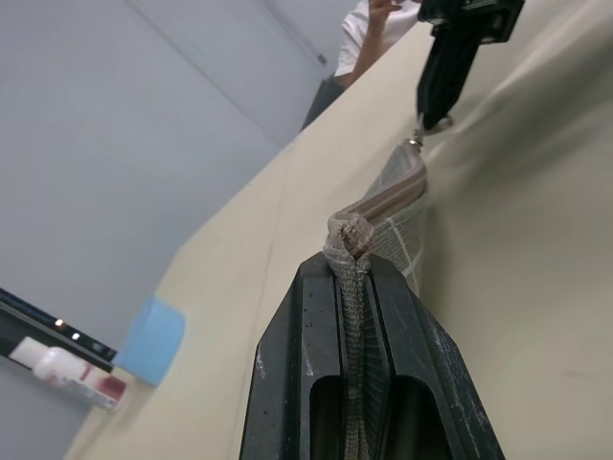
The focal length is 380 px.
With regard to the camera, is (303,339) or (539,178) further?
(539,178)

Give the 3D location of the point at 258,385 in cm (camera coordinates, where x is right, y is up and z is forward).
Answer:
(-0.8, -2.5, 6.1)

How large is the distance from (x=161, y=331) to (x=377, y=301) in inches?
19.26

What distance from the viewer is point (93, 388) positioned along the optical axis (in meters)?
0.505

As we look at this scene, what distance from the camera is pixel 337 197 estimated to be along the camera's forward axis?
1.301 feet

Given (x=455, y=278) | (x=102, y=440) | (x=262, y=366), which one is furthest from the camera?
(x=102, y=440)

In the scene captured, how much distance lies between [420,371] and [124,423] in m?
0.514

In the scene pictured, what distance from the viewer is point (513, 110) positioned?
248 millimetres

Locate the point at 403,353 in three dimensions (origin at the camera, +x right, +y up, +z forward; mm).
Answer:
(16, -20, 63)

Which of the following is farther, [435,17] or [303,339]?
[435,17]

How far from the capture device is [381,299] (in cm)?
7.2

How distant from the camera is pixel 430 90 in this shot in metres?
0.269

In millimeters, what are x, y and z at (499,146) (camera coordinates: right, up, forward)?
(122, 54, 237)

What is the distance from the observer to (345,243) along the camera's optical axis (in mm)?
84

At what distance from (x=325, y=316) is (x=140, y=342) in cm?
47.3

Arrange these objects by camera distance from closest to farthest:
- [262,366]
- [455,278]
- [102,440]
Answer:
1. [262,366]
2. [455,278]
3. [102,440]

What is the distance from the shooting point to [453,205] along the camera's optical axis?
0.768ft

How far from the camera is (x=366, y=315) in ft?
0.238

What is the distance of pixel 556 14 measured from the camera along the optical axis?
286mm

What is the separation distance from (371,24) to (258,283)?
83.7 cm

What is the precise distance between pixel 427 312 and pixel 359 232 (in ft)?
0.078

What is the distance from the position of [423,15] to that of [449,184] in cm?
11.2

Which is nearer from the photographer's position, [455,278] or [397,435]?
[397,435]
